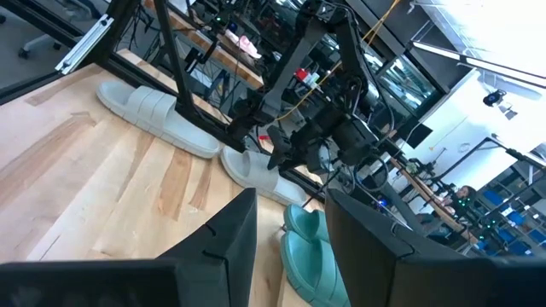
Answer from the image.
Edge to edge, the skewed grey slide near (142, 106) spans 8 centimetres.
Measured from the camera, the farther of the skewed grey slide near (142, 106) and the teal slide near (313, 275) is the skewed grey slide.
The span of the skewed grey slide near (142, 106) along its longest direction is 26 centimetres.
